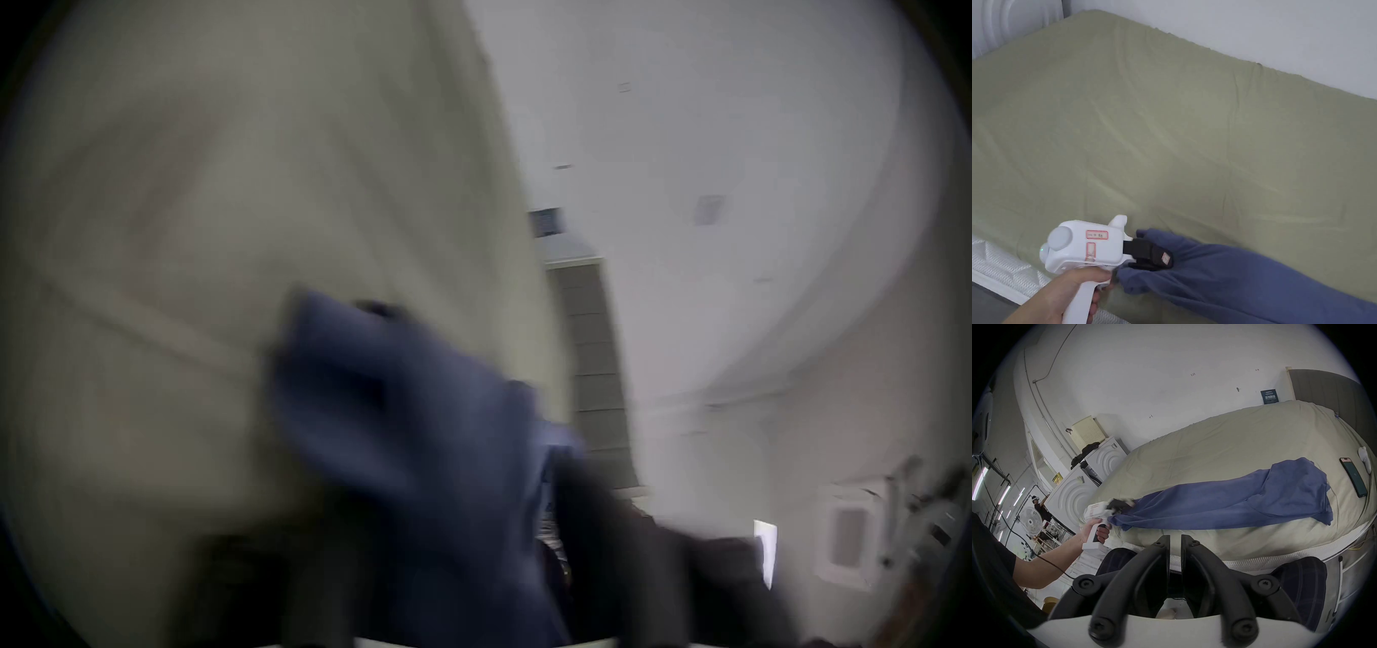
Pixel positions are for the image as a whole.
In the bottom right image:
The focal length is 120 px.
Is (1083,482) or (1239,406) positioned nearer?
(1239,406)

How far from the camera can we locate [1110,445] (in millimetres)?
1370

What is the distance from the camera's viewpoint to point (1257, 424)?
483mm

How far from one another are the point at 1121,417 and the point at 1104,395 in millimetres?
425

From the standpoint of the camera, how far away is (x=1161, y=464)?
0.66 meters

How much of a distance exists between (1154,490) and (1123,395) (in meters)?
1.36

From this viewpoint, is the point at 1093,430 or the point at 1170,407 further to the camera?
the point at 1093,430

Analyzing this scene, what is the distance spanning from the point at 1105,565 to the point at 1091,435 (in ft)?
5.53

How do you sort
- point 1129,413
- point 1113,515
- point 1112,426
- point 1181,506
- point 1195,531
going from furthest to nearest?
point 1112,426 > point 1129,413 > point 1113,515 > point 1181,506 > point 1195,531

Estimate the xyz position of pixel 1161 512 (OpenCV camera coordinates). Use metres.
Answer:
(-0.042, 0.083, 0.360)

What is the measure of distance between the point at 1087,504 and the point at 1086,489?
192 millimetres

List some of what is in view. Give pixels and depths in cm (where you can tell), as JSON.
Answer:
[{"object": "fan", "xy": [1030, 520]}, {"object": "whole shirt", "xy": [1235, 499], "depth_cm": 26.3}, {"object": "phone", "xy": [1353, 477]}]

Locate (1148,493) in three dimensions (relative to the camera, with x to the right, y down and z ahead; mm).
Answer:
(-112, 31, 506)

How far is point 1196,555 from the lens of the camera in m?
0.07

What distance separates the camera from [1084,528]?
1.120ft

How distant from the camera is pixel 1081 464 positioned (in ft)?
3.40

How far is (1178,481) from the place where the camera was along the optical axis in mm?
466

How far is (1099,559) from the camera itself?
0.98 metres
